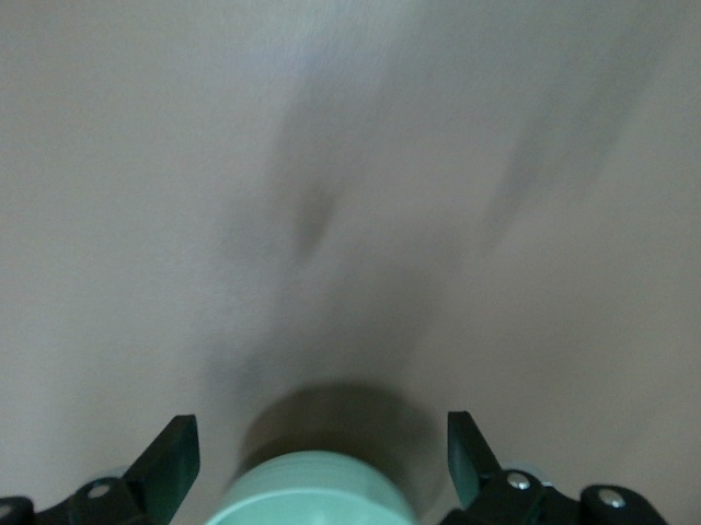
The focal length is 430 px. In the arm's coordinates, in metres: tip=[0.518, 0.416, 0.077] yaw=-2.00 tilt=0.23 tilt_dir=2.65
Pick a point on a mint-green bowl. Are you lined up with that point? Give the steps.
Mint-green bowl: pixel (312, 487)
Going straight down, the gripper lands at: (334, 326)
Offset right in the picture ≈ -0.010 m
Offset up in the picture ≈ -0.066 m
Picture right, in the arm's axes = (cos(yaw), sin(yaw)) = (cos(-2.00), sin(-2.00)) = (-0.416, -0.909)
Picture up, in the arm's axes = (-sin(yaw), cos(yaw)) = (0.909, -0.416)
Move = offset right × picture right + offset up × picture up = -0.010 × (-0.416, -0.909) + (-0.066) × (0.909, -0.416) = (-0.056, 0.037) m
Goal = tip + move = (0.518, 0.416) + (-0.056, 0.037) = (0.462, 0.453) m
Distance to move = √((-0.056)² + 0.037²) = 0.067 m
Lined up (within 0.02 m)? 0.067 ≥ 0.02, so no
